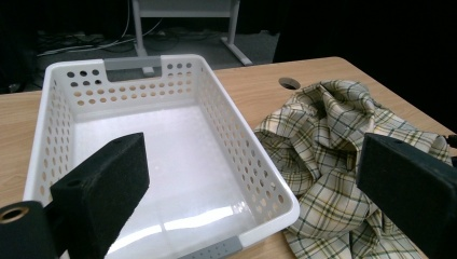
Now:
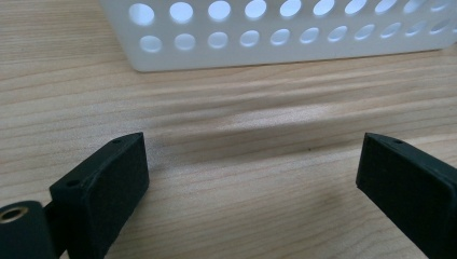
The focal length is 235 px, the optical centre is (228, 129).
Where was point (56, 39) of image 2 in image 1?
out of view
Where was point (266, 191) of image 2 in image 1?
out of view
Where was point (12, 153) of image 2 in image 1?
out of view
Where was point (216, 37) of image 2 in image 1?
out of view
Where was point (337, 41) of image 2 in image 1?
out of view
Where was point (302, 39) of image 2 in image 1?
out of view
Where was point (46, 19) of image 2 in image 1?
out of view
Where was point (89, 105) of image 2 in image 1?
out of view
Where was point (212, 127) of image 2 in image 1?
out of view
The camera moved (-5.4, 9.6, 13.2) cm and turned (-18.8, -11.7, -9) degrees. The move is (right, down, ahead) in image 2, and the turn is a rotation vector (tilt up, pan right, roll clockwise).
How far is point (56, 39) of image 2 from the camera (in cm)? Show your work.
Match in image 1: out of view, so can't triangulate
Estimated depth ≈ 13.0 cm
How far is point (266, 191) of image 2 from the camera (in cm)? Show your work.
Match in image 1: out of view, so can't triangulate
Estimated depth ≈ 10.3 cm
